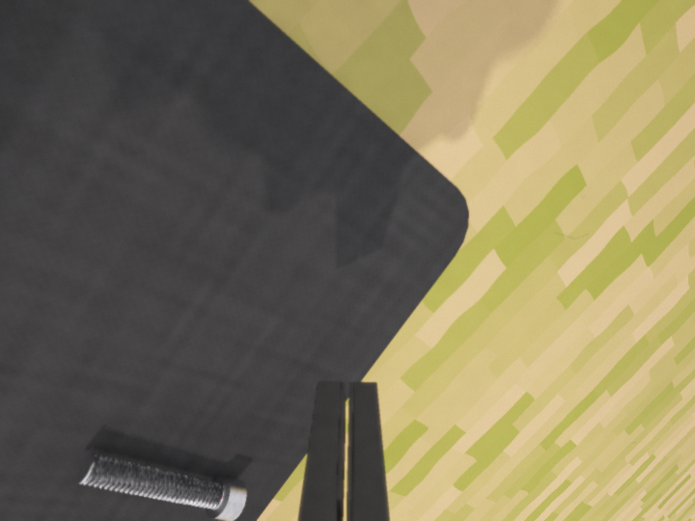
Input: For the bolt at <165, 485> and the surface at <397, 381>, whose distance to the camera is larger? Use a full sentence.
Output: Of the bolt at <165, 485> and the surface at <397, 381>, the one sitting further away is the surface at <397, 381>.
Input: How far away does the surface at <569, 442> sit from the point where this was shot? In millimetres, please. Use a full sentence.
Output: The estimated depth of the surface at <569, 442> from the camera is 265 millimetres.
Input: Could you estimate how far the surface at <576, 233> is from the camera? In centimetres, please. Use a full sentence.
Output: The camera sees the surface at <576, 233> at a depth of 18.0 centimetres.
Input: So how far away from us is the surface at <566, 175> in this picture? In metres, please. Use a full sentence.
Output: The distance from the camera to the surface at <566, 175> is 0.162 metres.
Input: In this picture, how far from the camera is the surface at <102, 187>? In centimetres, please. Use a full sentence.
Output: Looking through the camera, the surface at <102, 187> is about 9.9 centimetres away.
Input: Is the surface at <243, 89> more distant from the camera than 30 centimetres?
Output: No
